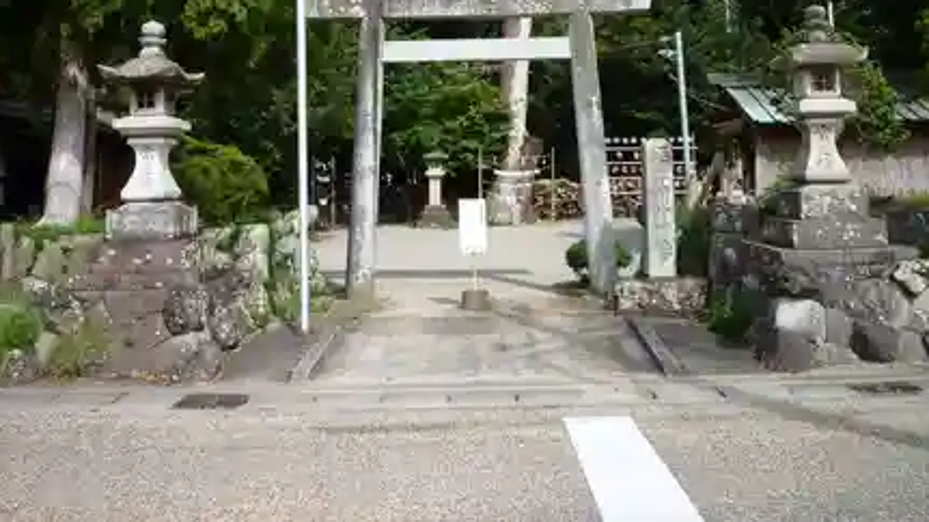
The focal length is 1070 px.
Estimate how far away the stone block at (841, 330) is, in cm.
950.8
